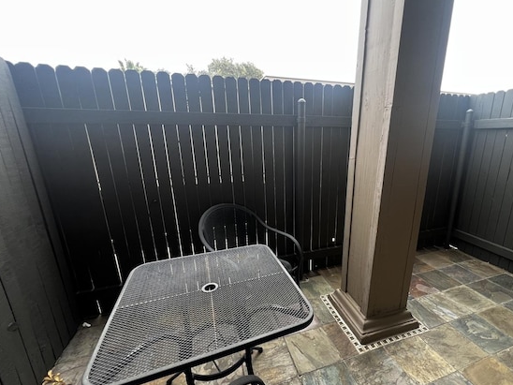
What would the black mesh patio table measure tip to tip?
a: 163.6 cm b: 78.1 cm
b
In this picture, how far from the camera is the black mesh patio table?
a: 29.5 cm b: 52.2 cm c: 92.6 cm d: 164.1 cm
c
